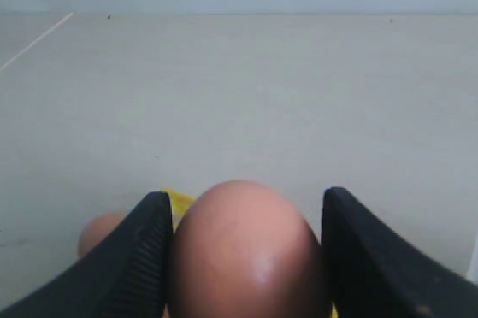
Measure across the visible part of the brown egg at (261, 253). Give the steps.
Real span ≈ 3.9 cm
Edges: (171, 253), (321, 253)
Span in the image = 321 − 171 = 150 px
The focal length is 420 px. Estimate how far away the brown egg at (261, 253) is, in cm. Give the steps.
Distance from the camera = focal length × real span / span in the image = 420 × 3.9 / 150 = 10.9 cm
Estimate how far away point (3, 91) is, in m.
0.60
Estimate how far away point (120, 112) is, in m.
0.45
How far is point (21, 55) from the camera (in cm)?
67.2
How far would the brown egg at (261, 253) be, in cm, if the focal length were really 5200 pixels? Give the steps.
Distance from the camera = focal length × real span / span in the image = 5200 × 3.9 / 150 = 135.2 cm
